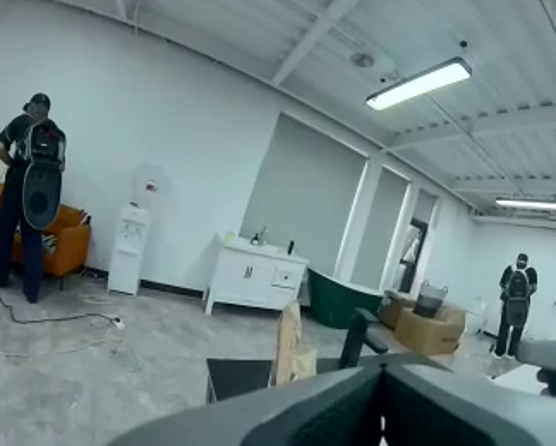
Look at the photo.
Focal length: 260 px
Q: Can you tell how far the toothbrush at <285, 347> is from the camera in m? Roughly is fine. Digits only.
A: 0.5
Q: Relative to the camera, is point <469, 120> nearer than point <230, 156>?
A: yes
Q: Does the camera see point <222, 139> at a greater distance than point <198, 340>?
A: yes
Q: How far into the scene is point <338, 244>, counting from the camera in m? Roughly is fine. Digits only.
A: 3.8
